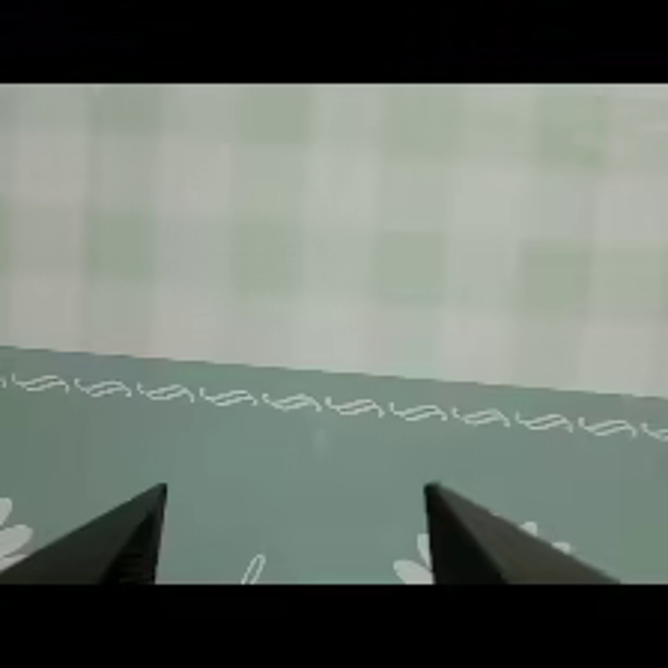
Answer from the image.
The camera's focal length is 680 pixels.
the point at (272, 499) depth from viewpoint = 0.399 metres
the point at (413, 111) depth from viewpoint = 0.370 metres
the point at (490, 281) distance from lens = 0.380 metres
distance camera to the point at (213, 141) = 0.373 metres
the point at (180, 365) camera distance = 0.391 metres
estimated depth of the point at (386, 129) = 0.371 metres
